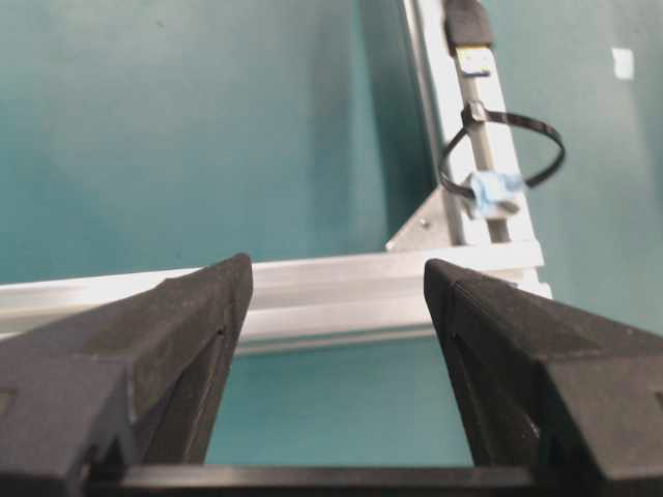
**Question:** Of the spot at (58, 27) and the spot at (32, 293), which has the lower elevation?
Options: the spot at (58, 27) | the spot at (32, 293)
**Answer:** the spot at (58, 27)

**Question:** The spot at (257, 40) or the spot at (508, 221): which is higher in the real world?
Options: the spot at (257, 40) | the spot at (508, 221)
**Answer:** the spot at (508, 221)

